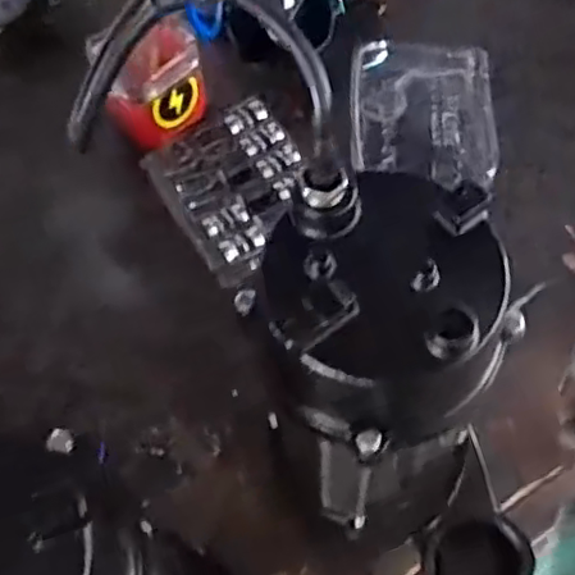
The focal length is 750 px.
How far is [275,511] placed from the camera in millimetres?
610

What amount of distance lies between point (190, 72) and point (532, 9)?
1.395ft

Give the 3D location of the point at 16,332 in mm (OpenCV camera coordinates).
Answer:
(-250, 45, 727)

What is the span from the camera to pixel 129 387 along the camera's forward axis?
0.695 metres

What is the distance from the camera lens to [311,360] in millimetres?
314

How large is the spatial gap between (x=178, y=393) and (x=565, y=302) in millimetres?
373

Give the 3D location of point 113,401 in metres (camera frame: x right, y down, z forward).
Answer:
(-0.155, 0.105, 0.686)

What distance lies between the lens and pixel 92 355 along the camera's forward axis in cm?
71.3

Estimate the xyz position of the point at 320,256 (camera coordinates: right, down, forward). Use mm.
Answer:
(15, -12, 332)

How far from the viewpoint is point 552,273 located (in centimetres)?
72.2

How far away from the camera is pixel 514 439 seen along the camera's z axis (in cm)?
64.7

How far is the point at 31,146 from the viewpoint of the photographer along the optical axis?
0.853m

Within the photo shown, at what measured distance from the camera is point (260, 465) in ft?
2.080

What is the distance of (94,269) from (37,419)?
0.550 ft

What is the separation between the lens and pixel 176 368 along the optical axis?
0.704 metres
